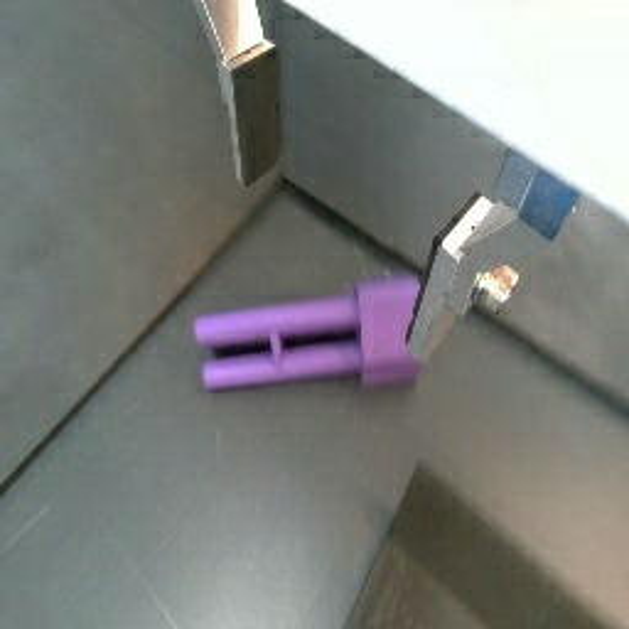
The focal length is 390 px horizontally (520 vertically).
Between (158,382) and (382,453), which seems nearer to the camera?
(382,453)

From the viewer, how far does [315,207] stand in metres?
0.36

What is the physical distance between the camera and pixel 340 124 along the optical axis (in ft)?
1.10

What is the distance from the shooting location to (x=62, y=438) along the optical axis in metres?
0.27

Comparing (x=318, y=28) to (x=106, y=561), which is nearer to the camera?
(x=106, y=561)

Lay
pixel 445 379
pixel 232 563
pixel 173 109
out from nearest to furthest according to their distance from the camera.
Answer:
pixel 232 563
pixel 445 379
pixel 173 109

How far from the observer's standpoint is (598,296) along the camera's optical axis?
0.843 ft

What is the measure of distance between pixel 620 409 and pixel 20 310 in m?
0.41

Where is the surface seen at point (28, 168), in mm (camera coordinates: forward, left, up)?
(251, 184, 73)

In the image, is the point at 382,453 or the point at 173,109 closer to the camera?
the point at 382,453

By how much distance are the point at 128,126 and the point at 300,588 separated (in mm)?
267

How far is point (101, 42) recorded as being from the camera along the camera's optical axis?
0.900ft

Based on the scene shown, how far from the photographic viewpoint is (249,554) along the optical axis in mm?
229

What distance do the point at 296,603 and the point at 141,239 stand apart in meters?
0.22

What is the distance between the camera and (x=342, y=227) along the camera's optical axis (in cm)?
34.6

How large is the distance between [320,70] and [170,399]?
245mm

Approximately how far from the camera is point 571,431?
256 mm

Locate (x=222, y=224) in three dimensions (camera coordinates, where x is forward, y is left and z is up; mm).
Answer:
(329, 72, 59)

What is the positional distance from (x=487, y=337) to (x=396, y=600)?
0.520 feet

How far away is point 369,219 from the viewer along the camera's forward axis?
326 mm

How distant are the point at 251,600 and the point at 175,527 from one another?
0.192 ft

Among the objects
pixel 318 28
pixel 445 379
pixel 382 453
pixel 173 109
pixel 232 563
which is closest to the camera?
pixel 232 563

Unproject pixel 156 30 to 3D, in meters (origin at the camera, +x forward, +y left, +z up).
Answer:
(0.296, 0.117, 0.167)
